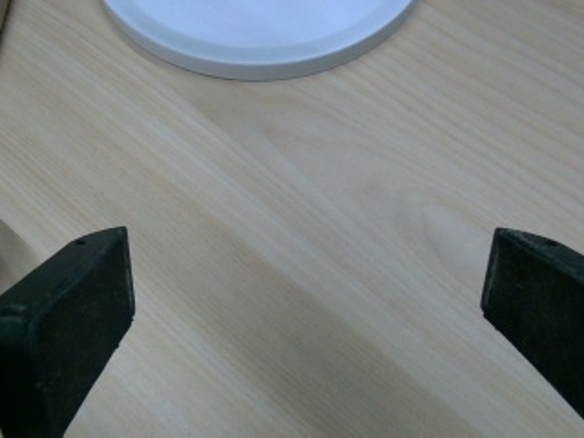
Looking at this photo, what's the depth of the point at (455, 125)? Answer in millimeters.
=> 209 millimeters
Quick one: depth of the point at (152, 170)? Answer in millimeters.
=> 194 millimeters
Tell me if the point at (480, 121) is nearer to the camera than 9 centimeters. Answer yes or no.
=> no
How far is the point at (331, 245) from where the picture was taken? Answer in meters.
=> 0.186 meters
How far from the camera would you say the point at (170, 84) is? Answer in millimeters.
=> 211 millimeters
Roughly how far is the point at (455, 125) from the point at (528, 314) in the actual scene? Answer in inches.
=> 5.8 inches
